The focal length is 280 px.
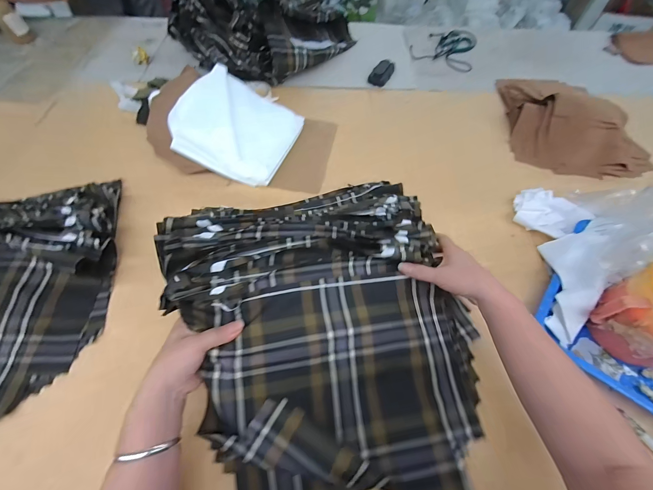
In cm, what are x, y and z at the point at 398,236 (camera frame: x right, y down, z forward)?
(10.5, -1.2, 40.2)

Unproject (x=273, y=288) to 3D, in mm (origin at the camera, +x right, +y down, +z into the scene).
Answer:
(-69, 56, 358)

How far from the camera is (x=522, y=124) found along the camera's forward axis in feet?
2.088

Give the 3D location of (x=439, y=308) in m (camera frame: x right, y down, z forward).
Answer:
(0.168, 0.094, 0.414)

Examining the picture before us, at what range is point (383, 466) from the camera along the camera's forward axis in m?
0.331

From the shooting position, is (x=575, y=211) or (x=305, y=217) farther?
(x=575, y=211)

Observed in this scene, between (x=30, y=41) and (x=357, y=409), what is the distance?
1354 mm

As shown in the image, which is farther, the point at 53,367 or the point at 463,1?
the point at 463,1

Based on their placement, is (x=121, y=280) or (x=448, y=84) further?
(x=448, y=84)

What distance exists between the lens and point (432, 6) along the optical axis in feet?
6.028

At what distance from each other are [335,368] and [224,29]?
77.9cm

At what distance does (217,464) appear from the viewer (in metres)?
0.333

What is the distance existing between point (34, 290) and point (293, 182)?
458 mm

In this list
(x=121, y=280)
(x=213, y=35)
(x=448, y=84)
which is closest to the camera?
(x=121, y=280)

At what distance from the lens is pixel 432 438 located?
0.344m

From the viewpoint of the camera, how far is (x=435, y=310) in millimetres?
411

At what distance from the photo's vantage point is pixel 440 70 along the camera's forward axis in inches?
30.80

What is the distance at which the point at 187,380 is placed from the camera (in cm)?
31.5

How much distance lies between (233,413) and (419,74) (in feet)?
2.914

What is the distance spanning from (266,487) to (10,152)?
0.904 metres

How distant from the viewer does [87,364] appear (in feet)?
1.302

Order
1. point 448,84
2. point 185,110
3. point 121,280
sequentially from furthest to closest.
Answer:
point 448,84 → point 185,110 → point 121,280

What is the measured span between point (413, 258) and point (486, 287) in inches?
3.78
